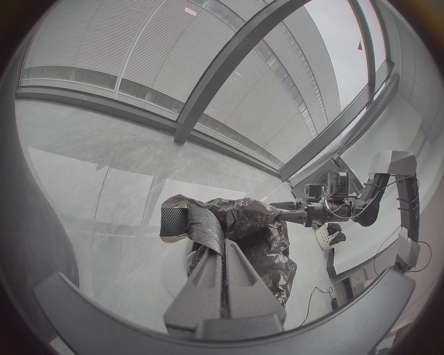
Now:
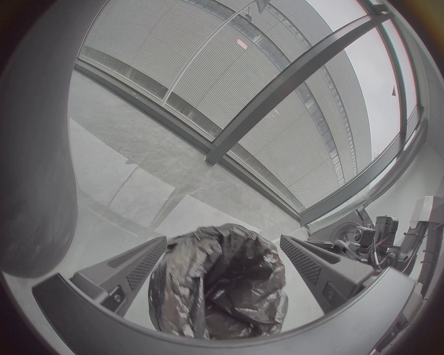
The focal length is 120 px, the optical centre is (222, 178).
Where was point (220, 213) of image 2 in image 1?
[203, 190]
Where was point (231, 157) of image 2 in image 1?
[199, 131]
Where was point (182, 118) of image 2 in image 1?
[138, 104]
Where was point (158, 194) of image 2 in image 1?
[137, 191]
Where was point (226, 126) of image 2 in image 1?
[188, 99]
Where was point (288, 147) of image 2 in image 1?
[256, 108]
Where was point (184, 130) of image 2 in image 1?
[144, 115]
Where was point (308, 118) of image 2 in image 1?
[272, 76]
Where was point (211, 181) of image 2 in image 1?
[186, 160]
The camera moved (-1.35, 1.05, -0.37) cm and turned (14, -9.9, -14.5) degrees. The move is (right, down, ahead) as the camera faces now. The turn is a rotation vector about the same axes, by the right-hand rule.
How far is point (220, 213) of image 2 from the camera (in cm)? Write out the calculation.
Match in image 1: (203, 190)
Lens distortion: small
With the camera's turn undone = (203, 190) rotated by (-14, 9.9, 14.5) degrees = (217, 218)
Parallax in y = 218 − 213 = 5 px, too small to triangulate
Depth by eye ≈ 54.3 cm
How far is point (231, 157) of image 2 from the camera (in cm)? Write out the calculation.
Match in image 1: (199, 131)
Lens distortion: small
With the camera's turn undone = (199, 131) rotated by (-14, 9.9, 14.5) degrees = (229, 161)
Parallax in y = 161 − 157 = 4 px, too small to triangulate
Depth by eye ≈ 84.6 cm
